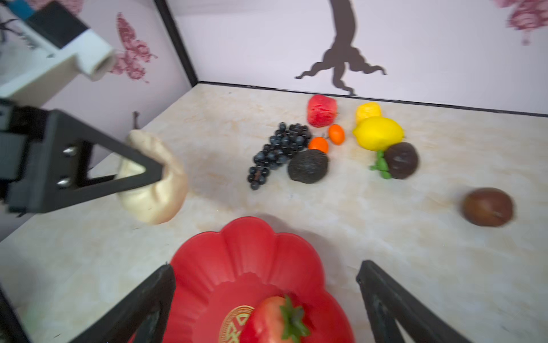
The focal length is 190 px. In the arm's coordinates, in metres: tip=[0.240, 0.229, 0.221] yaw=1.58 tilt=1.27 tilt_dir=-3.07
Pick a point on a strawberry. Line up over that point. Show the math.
Strawberry: at (269, 320)
Spot straight below the gripper: (295, 330)
Offset right in the picture ≈ -0.027 m
Offset up in the picture ≈ 0.007 m
Picture right, in the arm's axes = (cos(yaw), sin(yaw)) = (cos(1.58), sin(1.58)) = (-0.009, 1.000)
Picture up, in the arm's axes = (-sin(yaw), cos(yaw)) = (-1.000, -0.009)
Move = offset right · picture right + offset up · picture up = -0.027 · (-0.009, 1.000) + 0.007 · (-1.000, -0.009) = (-0.007, -0.027) m
Target = tip + move = (0.240, 0.229) + (-0.007, -0.027) = (0.233, 0.202) m
Length of the move = √((-0.007)² + (-0.027)²) = 0.028 m
Lined up before the move (within 0.02 m)? 0.028 ≥ 0.02, so no
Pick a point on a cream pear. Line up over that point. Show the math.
Cream pear: at (160, 202)
Spot straight below the gripper: (295, 330)
Offset right in the picture ≈ -0.111 m
Offset up in the picture ≈ 0.075 m
Picture right, in the arm's axes = (cos(yaw), sin(yaw)) = (cos(1.58), sin(1.58)) = (-0.009, 1.000)
Picture up, in the arm's axes = (-sin(yaw), cos(yaw)) = (-1.000, -0.009)
Move = offset right · picture right + offset up · picture up = -0.111 · (-0.009, 1.000) + 0.075 · (-1.000, -0.009) = (-0.074, -0.112) m
Target = tip + move = (0.240, 0.229) + (-0.074, -0.112) = (0.166, 0.117) m
Length of the move = √((-0.074)² + (-0.112)²) = 0.134 m
Lined up before the move (within 0.02 m)? 0.134 ≥ 0.02, so no
